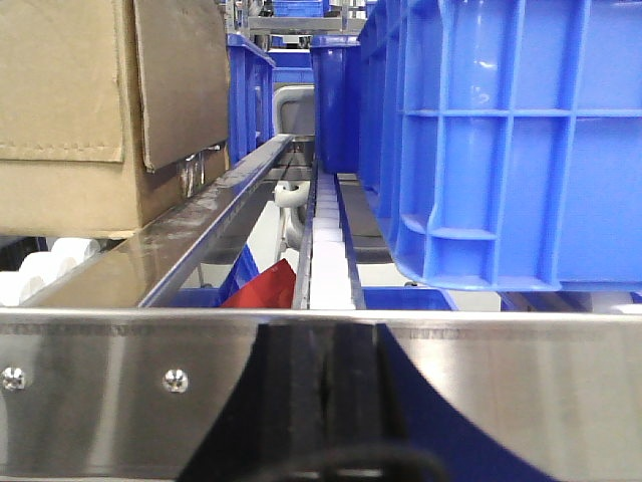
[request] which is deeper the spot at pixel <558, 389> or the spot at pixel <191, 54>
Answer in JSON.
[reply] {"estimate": "spot at pixel <191, 54>"}
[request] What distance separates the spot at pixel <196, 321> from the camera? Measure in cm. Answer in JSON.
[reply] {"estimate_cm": 18.0}
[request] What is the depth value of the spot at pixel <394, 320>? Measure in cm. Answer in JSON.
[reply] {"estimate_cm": 18.1}
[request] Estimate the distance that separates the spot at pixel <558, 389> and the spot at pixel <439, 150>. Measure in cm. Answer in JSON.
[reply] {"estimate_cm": 11.4}
